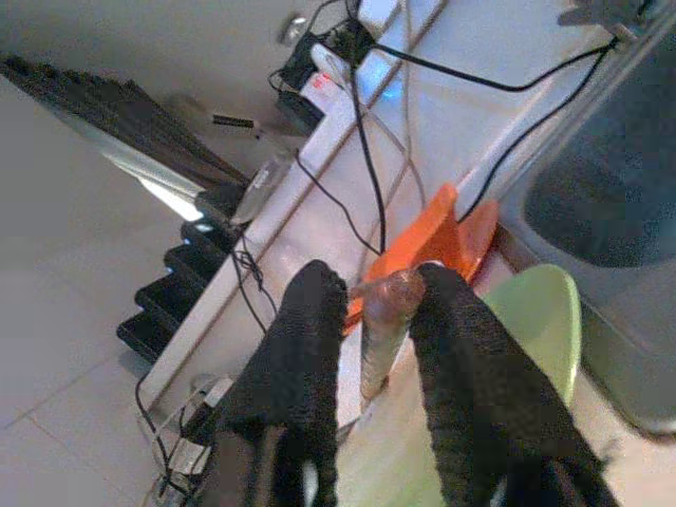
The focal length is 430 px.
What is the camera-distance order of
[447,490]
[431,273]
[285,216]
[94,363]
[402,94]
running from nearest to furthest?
[447,490]
[431,273]
[402,94]
[285,216]
[94,363]

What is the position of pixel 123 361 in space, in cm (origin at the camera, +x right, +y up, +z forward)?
(-42.7, -21.1, 82.1)

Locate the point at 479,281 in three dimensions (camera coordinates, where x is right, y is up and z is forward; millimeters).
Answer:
(119, -25, 371)

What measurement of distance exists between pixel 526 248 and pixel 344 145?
12.67 inches

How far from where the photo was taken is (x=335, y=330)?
78mm

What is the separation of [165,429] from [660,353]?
0.802m

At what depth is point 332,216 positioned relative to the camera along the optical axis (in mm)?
607

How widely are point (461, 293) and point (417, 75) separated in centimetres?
51.6

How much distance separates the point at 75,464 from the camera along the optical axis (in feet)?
2.113

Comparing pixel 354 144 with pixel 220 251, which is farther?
pixel 220 251

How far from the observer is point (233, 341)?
702 millimetres

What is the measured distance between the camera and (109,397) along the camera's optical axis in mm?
746

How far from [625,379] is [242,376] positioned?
141mm

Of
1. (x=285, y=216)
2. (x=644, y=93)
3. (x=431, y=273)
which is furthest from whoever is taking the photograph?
(x=285, y=216)

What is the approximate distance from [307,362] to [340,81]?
1.784 ft

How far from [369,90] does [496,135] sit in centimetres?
17.4

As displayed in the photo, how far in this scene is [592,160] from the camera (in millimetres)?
440

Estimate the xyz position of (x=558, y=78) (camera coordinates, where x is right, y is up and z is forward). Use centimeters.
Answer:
(25.5, 20.7, 49.8)

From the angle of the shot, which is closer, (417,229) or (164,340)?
(417,229)

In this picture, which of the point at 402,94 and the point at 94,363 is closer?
the point at 402,94

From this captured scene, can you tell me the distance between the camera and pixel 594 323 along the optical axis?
0.183 metres

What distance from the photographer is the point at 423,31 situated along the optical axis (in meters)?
0.522

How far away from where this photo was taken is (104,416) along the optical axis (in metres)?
0.716
